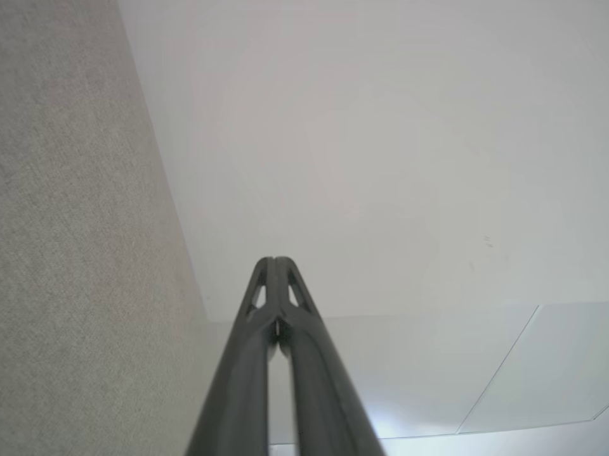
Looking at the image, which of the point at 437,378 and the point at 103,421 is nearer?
the point at 103,421

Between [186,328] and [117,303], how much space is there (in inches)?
8.27

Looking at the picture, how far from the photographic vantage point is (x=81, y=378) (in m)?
0.202

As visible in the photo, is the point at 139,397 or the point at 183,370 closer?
the point at 139,397

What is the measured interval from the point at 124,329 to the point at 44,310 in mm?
97

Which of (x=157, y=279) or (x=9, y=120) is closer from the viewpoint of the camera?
(x=9, y=120)

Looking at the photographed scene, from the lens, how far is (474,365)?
0.911m

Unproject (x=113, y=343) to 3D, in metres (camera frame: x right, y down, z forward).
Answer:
(-0.156, 0.095, 0.241)

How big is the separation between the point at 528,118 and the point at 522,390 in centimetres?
91.8

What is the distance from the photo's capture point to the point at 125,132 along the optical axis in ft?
0.926

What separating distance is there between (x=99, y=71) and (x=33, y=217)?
0.494 ft

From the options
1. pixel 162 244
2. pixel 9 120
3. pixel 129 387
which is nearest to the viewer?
pixel 9 120

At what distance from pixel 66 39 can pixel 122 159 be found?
0.103 metres

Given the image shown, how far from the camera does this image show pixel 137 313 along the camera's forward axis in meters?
0.286

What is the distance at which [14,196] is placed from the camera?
0.498ft

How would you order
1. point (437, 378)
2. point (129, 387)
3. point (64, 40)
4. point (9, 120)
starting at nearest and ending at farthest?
point (9, 120)
point (64, 40)
point (129, 387)
point (437, 378)

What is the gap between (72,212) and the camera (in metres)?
0.197

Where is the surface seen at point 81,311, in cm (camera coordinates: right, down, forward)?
(-15.6, 5.9, 20.4)

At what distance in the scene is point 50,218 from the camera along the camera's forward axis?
6.97 inches

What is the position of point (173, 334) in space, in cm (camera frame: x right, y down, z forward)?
(-16.6, 13.5, 38.2)

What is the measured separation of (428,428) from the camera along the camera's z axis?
1138 mm

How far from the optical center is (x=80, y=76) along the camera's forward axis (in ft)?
0.703

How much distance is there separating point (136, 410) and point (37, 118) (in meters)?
0.261
